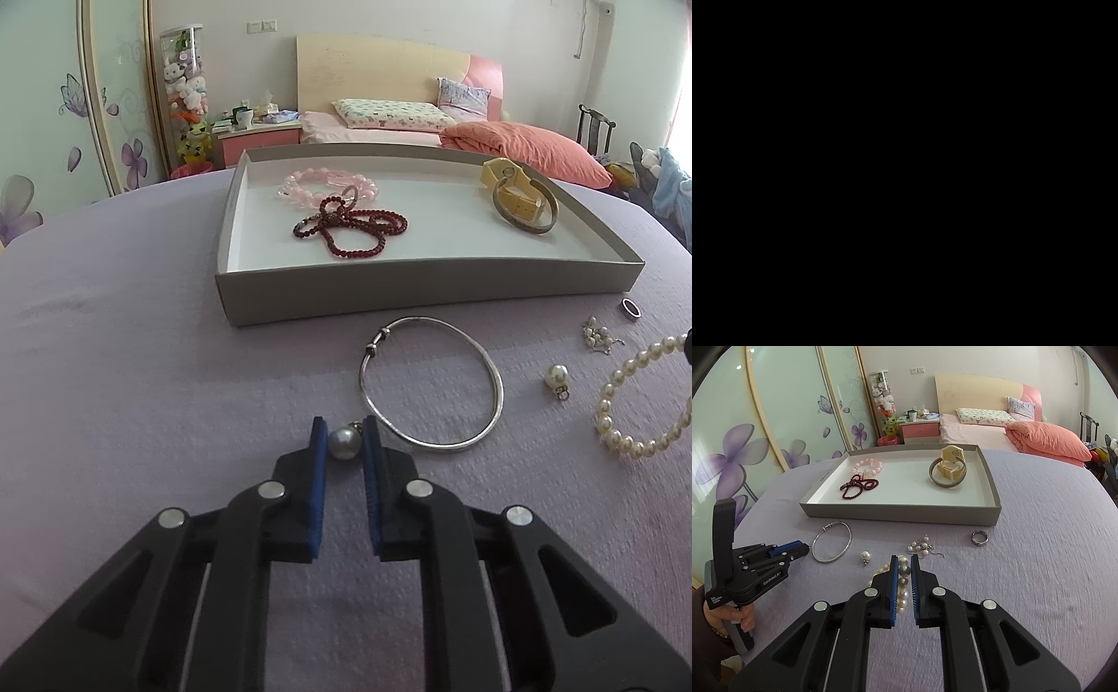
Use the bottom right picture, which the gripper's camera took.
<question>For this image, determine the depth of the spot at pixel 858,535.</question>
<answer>Somewhere near 229 millimeters.</answer>
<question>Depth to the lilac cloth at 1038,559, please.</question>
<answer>Around 151 millimeters.</answer>
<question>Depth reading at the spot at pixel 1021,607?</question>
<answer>Roughly 121 millimeters from the viewpoint.</answer>
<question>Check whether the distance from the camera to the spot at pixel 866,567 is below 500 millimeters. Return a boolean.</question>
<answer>true</answer>
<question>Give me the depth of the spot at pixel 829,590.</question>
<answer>About 174 millimeters.</answer>
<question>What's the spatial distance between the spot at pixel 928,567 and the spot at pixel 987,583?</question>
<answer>70 millimeters or so.</answer>
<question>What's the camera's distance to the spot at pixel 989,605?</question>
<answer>I'd estimate 64 millimeters.</answer>
